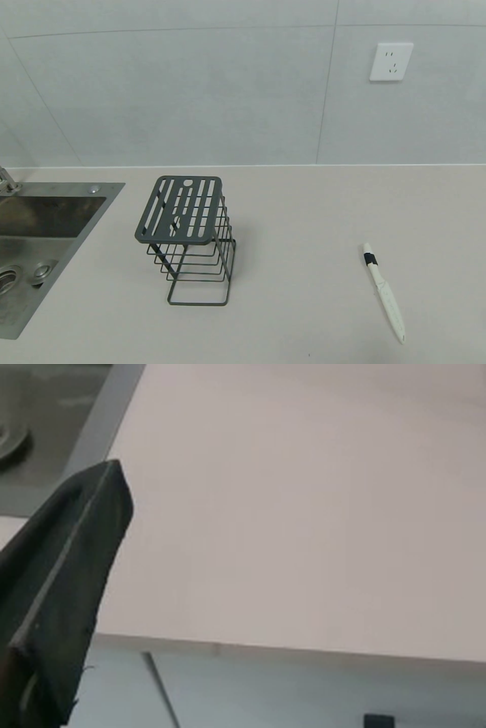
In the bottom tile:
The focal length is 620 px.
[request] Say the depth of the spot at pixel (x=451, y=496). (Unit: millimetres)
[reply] about 361 mm
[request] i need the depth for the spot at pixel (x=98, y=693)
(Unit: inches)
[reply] about 16.3 in
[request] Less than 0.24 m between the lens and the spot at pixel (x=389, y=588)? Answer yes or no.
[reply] no
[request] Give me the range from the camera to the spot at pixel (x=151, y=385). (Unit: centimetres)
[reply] about 44.3 cm
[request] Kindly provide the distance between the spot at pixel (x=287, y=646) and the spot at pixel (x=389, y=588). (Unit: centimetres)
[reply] about 6.4 cm
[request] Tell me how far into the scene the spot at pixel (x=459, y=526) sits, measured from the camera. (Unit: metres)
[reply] about 0.348 m
